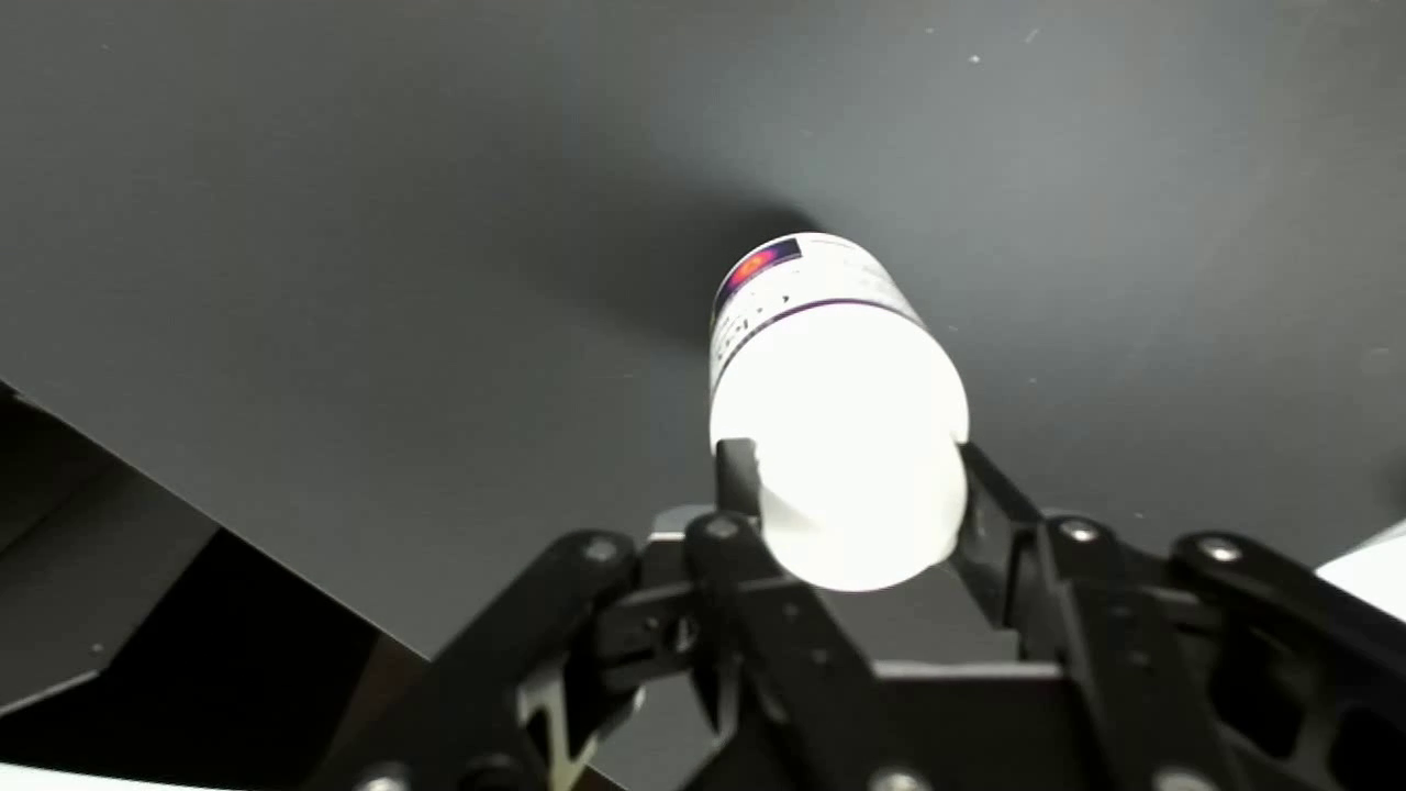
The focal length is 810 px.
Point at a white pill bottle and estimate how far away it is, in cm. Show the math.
Position in the image: (837, 382)
Edge pixels: (757, 454), (944, 352)
Apparent size = √((944 - 757)² + (454 - 352)²) = 213 px
Actual size ≈ 4.5 cm
Depth = focal length · actual size / apparent size = 810 · 4.5 / 213 = 17.1 cm
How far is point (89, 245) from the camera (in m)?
0.256
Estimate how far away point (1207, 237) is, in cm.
26.3
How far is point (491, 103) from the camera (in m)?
0.238
